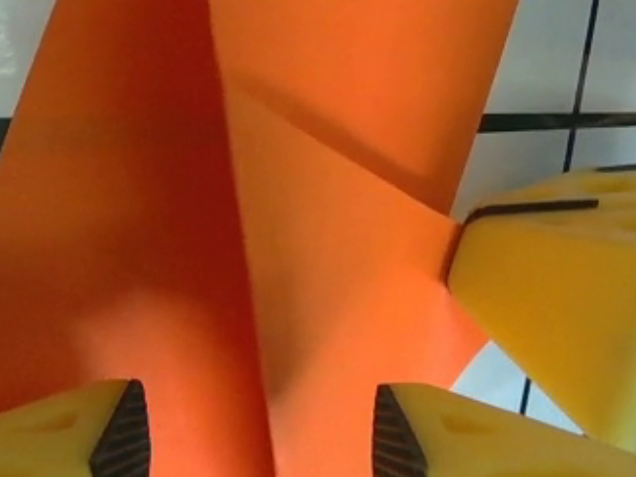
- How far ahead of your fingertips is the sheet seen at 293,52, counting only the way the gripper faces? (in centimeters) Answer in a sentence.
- Counting only the direction the gripper points, the sheet seen at 293,52 is ahead of the jaw tips by 3.8 cm.
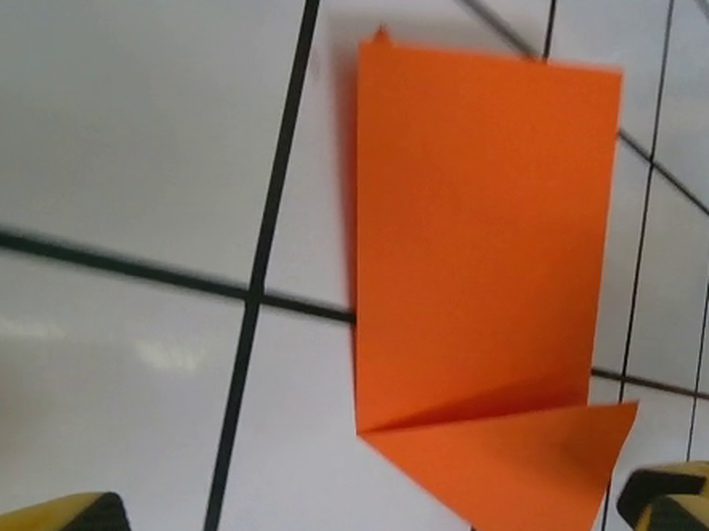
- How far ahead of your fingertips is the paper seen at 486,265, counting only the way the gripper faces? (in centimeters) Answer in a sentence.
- Counting only the direction the gripper points, the paper seen at 486,265 is ahead of the jaw tips by 10.3 cm.
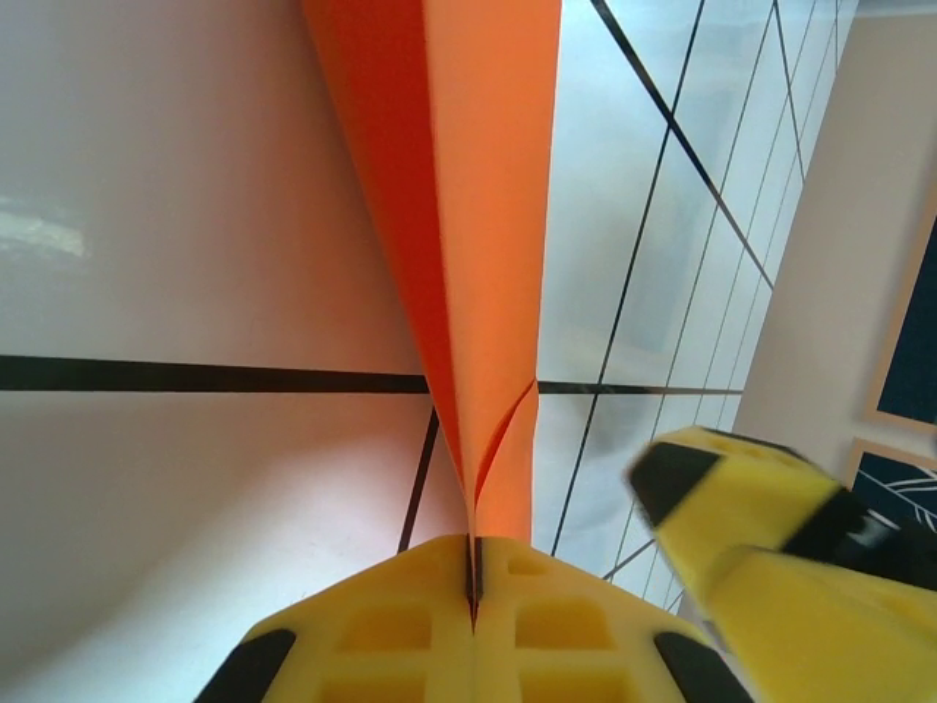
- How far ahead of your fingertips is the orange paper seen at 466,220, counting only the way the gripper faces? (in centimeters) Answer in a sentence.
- Counting only the direction the gripper points, the orange paper seen at 466,220 is ahead of the jaw tips by 3.8 cm.
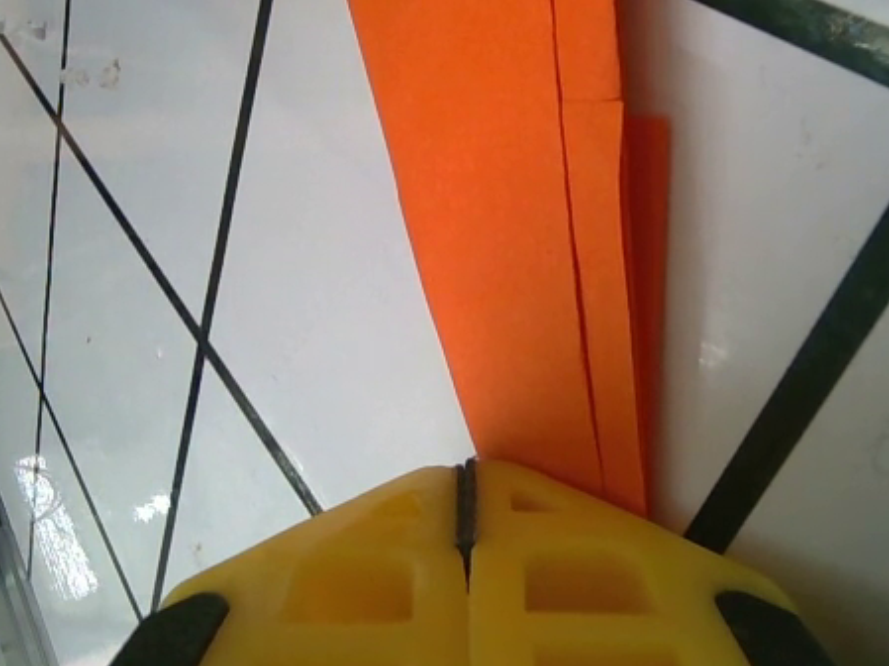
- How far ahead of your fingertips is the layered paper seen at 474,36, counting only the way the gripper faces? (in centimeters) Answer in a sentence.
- Counting only the direction the gripper points, the layered paper seen at 474,36 is ahead of the jaw tips by 2.1 cm.
